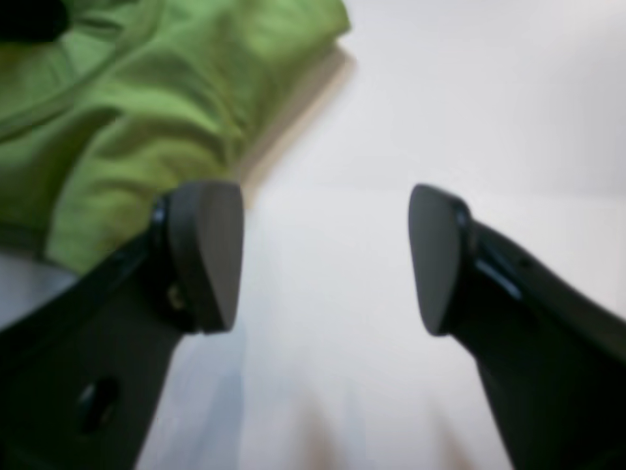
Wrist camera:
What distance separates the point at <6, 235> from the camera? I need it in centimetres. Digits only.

16.5

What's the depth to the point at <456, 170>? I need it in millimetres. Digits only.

215

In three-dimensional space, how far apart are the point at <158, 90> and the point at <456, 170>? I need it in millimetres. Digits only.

169

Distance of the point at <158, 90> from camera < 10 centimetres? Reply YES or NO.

NO.

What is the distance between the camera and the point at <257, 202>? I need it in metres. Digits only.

0.196

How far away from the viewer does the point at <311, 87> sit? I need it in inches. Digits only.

8.5

